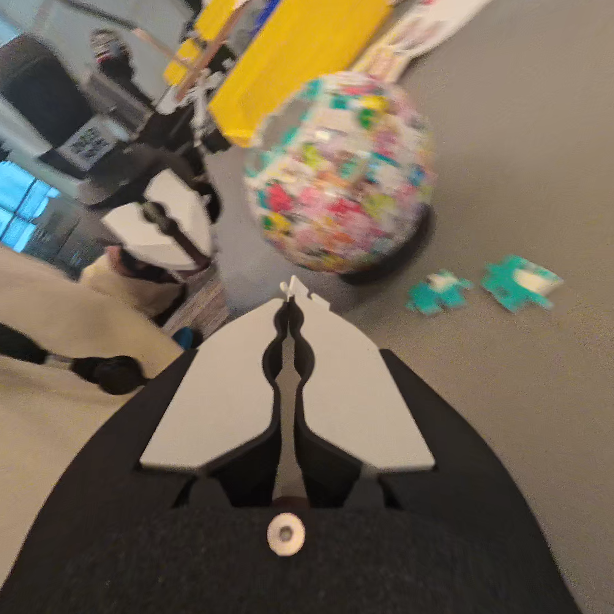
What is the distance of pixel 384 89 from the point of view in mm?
179

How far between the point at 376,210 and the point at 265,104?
0.400 metres

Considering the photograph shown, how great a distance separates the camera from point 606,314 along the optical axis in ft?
0.501

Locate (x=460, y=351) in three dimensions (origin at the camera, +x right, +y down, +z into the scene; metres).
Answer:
(0.090, 0.027, 0.185)

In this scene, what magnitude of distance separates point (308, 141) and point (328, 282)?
140 mm

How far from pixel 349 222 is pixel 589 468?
15.7cm

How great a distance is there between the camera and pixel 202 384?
0.261ft

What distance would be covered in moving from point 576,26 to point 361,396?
0.347m

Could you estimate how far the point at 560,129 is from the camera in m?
0.219

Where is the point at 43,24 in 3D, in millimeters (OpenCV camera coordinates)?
(-3110, -3310, 3612)

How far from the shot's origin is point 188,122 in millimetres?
1471

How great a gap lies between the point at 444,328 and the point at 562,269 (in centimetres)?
6.5

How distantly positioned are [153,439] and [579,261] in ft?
0.700

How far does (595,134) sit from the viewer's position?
202 millimetres

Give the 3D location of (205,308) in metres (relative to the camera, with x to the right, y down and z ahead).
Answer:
(-0.668, 0.016, 1.970)

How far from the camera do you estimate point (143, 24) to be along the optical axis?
3.906 m

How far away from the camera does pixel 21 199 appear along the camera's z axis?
3.875m

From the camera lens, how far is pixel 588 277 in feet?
0.543
